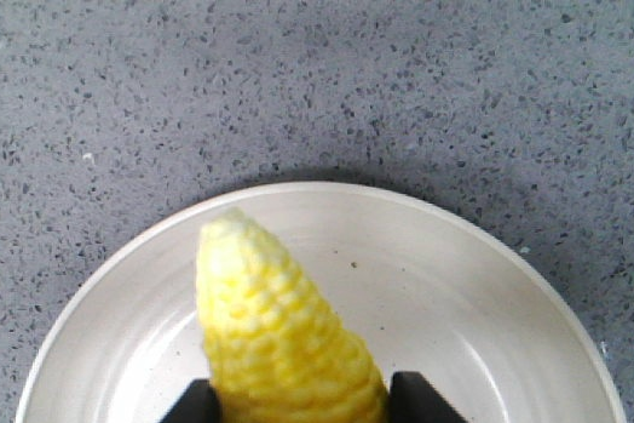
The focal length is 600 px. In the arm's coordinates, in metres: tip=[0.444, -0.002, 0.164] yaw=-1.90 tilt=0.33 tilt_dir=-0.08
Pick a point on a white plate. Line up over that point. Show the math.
White plate: at (443, 302)
Going straight down, the gripper lands at: (306, 416)
Gap right in the image ≈ 0.041 m
Gap up in the image ≈ 0.014 m
Image right, in the arm's axes = (cos(yaw), sin(yaw)) = (cos(-1.90), sin(-1.90)) = (-0.323, -0.946)
Image up, in the arm's axes = (-sin(yaw), cos(yaw)) = (0.946, -0.323)
Move = gap right × image right + gap up × image up = 0.041 × (-0.323, -0.946) + 0.014 × (0.946, -0.323) = (0.000, -0.043) m
New position = tip + move = (0.444, -0.002) + (0.000, -0.043) = (0.444, -0.045) m
Distance to move = √(0.000² + (-0.043)²) = 0.043 m
Already lined up (within 0.02 m)? 0.043 ≥ 0.02, so no
